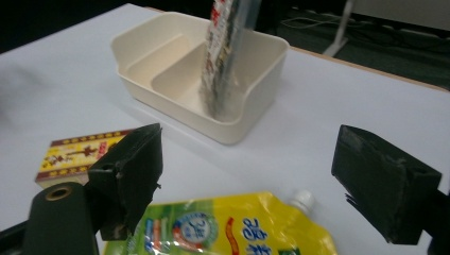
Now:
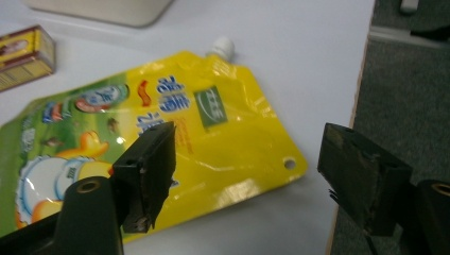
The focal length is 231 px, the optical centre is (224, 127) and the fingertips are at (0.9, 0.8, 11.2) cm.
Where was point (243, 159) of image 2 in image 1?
out of view
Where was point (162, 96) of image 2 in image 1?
[248, 244]
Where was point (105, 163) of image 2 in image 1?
out of view
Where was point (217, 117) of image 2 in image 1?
out of view
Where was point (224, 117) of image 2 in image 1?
out of view
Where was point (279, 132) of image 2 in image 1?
out of view
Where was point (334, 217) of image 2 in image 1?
out of view
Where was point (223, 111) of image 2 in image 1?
out of view
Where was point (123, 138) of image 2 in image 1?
out of view
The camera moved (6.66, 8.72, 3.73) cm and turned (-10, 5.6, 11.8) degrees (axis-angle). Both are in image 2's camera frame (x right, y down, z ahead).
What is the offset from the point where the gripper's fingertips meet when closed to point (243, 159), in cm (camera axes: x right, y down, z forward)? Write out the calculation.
Same point in image 1: out of view, so can't triangulate
Estimated depth ≈ 15.1 cm
Right of the camera = (x - centre x) * depth / focal length = (243 - 224) * 15.1 / 231 = 1.2 cm
Down from the camera = (y - centre y) * depth / focal length = (159 - 127) * 15.1 / 231 = 2.1 cm
From the fingertips = (right, down, depth) - fingertips = (1.2, 2.1, 15.1) - (0.9, 0.8, 11.2) = (0.3, 1.3, 3.9) cm
Is that point where the fingertips would close? no
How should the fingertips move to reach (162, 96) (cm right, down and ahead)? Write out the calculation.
Same point in image 1: (248, 244)
Lens distortion: small
Without the rotation = (248, 244) rotated by (10, -5.6, -11.8) degrees = (242, 192)
Shift in y = 192 - 96 = 96 px
Pixels from centre = 192 - 127 = 65 px
Depth = (focal length * move down - pixels from centre * move ahead) / shift = (231 * 8.72 - 65 * 3.73) / 96 = (2014.32 - 242.45) / 96 = 1771.87 / 96 = 18.5 cm
Right of the camera = (x - centre x) * depth / focal length = (162 - 224) * 18.5 / 231 = -5.0 cm
Down from the camera = (y - centre y) * depth / focal length = (96 - 127) * 18.5 / 231 = -2.5 cm
From the fingertips = (right, down, depth) - fingertips = (-5.0, -2.5, 18.5) - (0.9, 0.8, 11.2) = (-5.9, -3.3, 7.3) cm
Is that point where the fingertips would close? no
